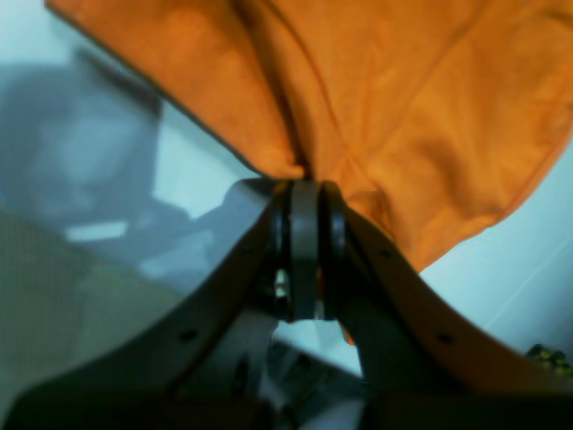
Between pixel (424, 330) and pixel (74, 48), the one that comes first in depth is pixel (424, 330).
Measured from the camera, pixel (222, 315) is 6.3 cm away.
The camera sees pixel (55, 132) at a depth of 9.9 cm.
